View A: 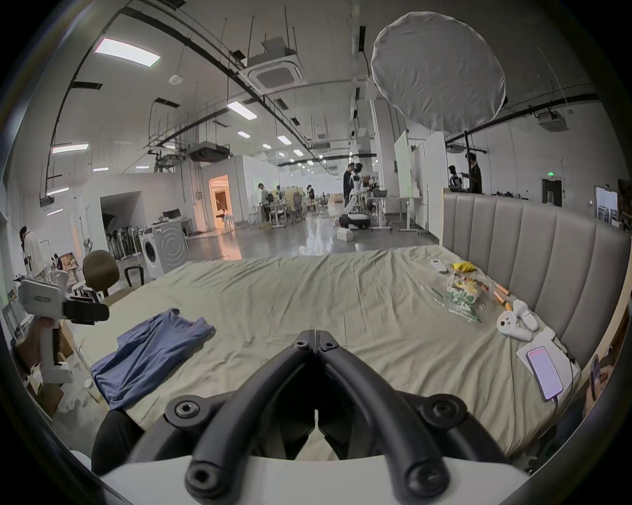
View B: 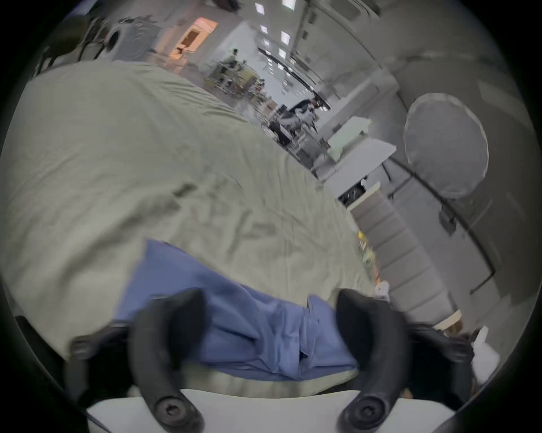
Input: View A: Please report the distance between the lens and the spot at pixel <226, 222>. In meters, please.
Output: The estimated depth of the spot at pixel <226, 222> from the camera is 6.4 m.
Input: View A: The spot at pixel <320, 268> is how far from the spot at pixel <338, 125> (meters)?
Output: The estimated distance from the spot at pixel <320, 268> to the spot at pixel <338, 125> is 8.0 m.
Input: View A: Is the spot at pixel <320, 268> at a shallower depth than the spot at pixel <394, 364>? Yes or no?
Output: No.
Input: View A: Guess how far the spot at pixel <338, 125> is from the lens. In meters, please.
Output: The spot at pixel <338, 125> lies at roughly 6.7 m from the camera.
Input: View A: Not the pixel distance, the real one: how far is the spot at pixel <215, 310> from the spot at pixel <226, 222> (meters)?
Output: The estimated distance from the spot at pixel <226, 222> to the spot at pixel <215, 310> is 6.6 m.
